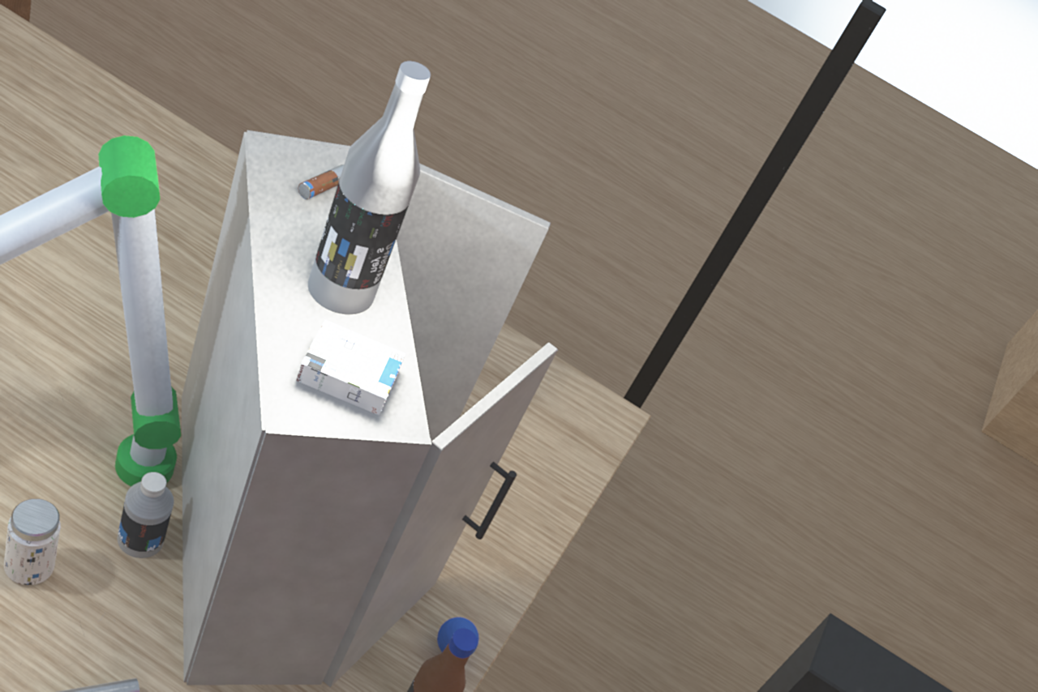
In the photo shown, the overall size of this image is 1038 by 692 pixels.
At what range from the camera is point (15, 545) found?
154.4 cm

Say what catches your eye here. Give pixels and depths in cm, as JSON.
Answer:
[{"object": "bottle", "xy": [145, 517], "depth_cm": 162.1}]

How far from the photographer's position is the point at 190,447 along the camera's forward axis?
1733 mm

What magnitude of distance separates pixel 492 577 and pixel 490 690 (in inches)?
40.51

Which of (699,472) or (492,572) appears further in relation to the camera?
(699,472)

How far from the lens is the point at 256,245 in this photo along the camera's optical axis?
142.2 cm

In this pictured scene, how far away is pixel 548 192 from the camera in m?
4.124

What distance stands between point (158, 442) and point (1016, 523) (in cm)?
288.9

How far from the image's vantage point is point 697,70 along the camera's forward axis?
5010 millimetres

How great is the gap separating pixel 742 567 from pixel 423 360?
172.3 cm

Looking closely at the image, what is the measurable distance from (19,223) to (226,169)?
2.970 ft

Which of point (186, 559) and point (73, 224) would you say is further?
point (186, 559)

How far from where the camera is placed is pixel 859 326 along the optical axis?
13.769 ft

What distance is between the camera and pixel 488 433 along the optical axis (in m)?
1.451

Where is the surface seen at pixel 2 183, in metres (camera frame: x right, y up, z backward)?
(-0.837, 0.263, -2.060)

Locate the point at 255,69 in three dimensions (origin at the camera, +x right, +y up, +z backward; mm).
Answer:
(-837, 881, -4048)

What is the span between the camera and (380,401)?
4.255 feet

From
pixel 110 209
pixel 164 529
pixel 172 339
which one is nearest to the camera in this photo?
pixel 110 209
